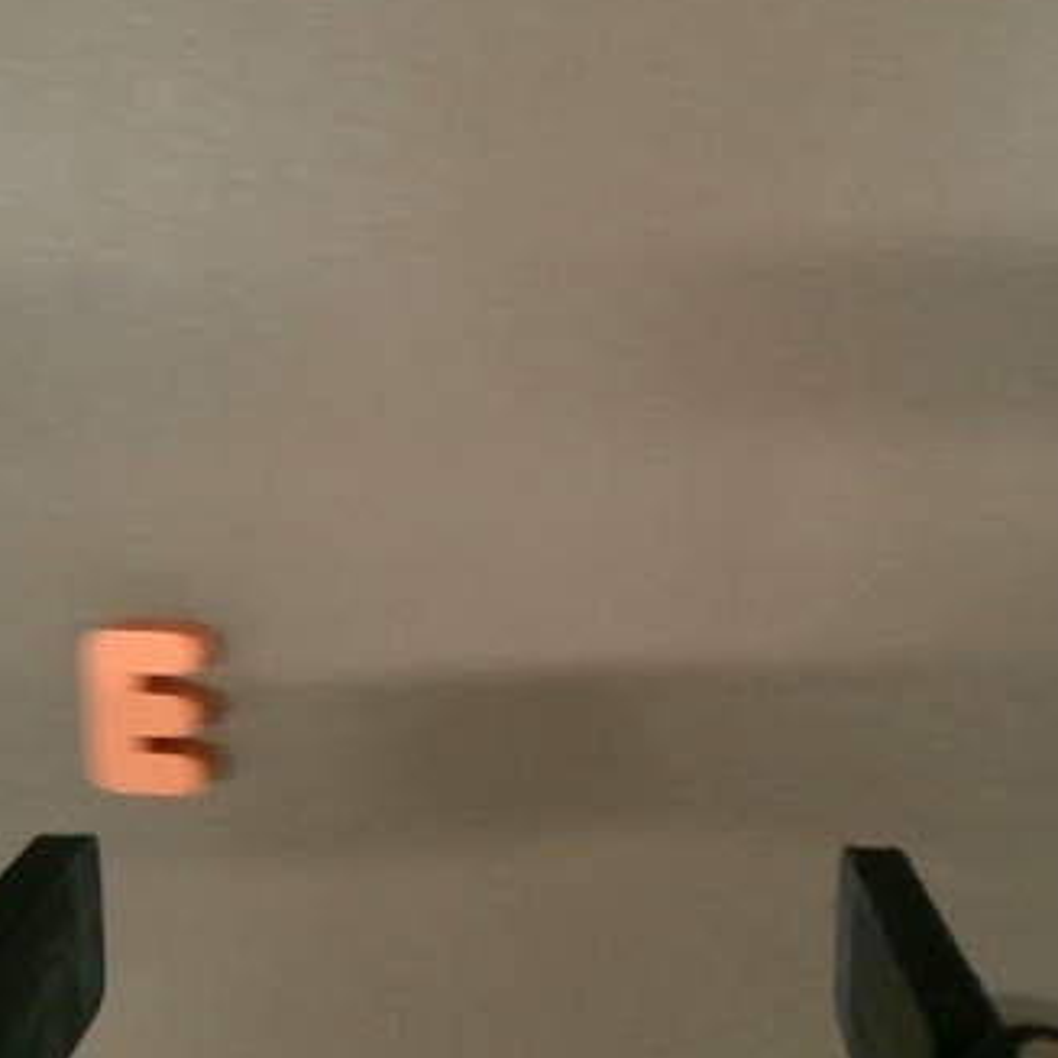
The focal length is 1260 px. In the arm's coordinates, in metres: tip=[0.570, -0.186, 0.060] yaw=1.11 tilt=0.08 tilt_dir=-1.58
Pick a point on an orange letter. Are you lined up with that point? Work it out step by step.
Orange letter: pixel (140, 706)
Going straight down, the gripper lands at: (519, 726)
Gap right in the picture ≈ -0.069 m
Gap up in the picture ≈ 0.005 m
Picture right, in the arm's axes = (cos(yaw), sin(yaw)) = (cos(1.11), sin(1.11)) = (0.445, 0.896)
Picture up, in the arm's axes = (-sin(yaw), cos(yaw)) = (-0.896, 0.445)
Move = gap right × picture right + gap up × picture up = -0.069 × (0.445, 0.896) + 0.005 × (-0.896, 0.445) = (-0.035, -0.060) m
New position = tip + move = (0.570, -0.186) + (-0.035, -0.060) = (0.535, -0.246) m
Length of the move = √((-0.035)² + (-0.060)²) = 0.069 m
Lined up (within 0.02 m)? 0.069 ≥ 0.02, so no
